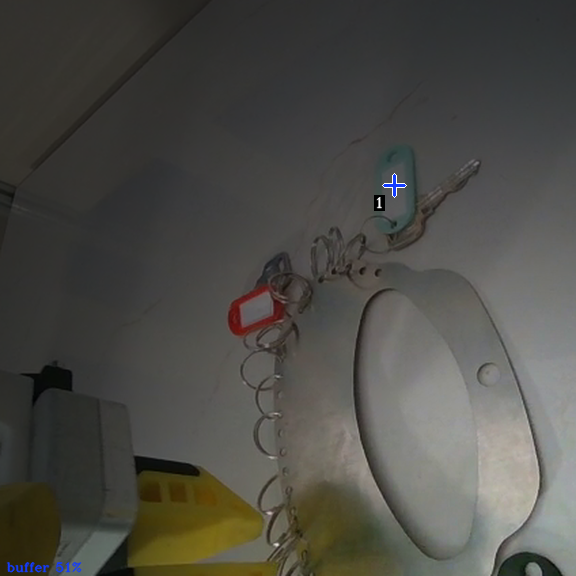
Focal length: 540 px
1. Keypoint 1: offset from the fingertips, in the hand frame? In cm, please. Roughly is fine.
Right 4 centimetres, up 1 centimetre and forward 19 centimetres.
